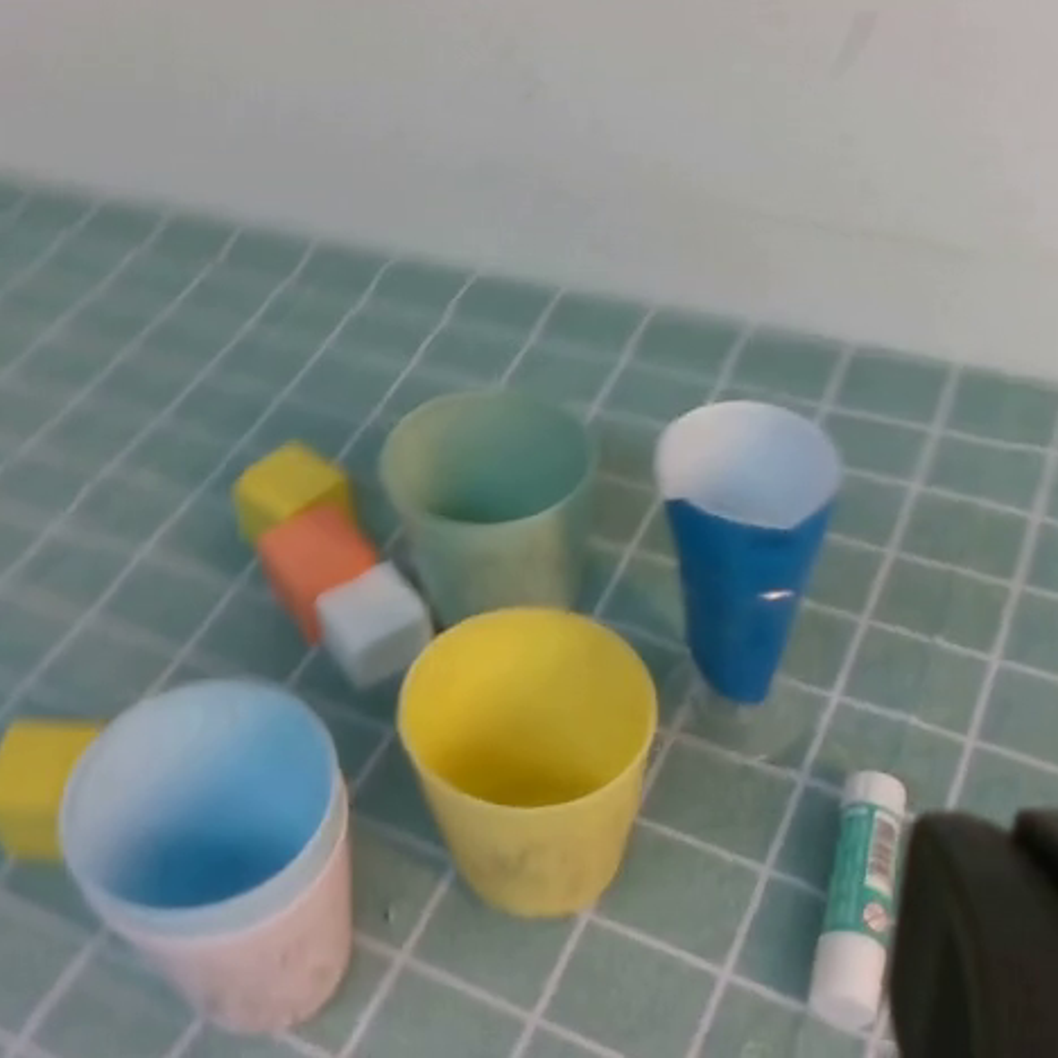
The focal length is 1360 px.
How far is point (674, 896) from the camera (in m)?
0.465
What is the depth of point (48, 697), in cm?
55.2
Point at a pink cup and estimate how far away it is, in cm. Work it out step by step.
Position in the image: (276, 950)
Endpoints: (205, 681), (205, 1013)
Size in the image = 1013 - 681 = 332 px
Physical size ≈ 10.2 cm
Distance = focal length · physical size / size in the image = 1360 · 10.2 / 332 = 41.8 cm
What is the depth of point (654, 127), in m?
0.636
